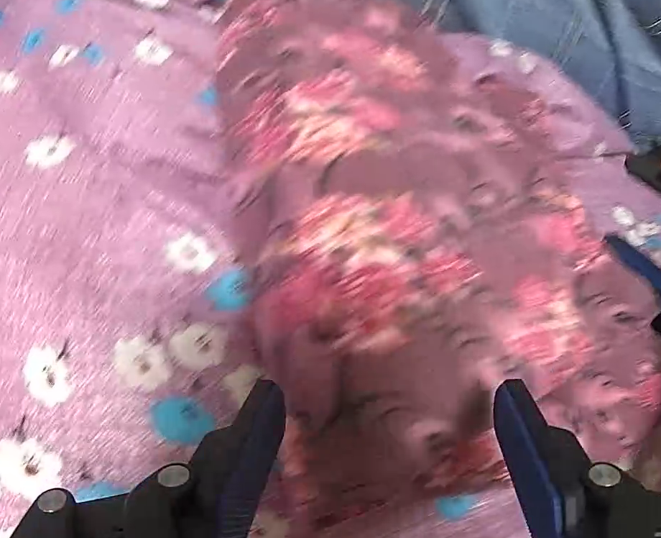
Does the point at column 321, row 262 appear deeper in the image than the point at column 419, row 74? No.
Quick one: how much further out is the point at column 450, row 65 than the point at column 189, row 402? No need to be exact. 12 cm.
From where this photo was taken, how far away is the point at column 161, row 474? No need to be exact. 8 cm.
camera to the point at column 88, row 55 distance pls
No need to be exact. 22 cm.
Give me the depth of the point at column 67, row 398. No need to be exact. 13 cm.
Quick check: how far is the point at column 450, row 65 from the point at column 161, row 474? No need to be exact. 28 cm.
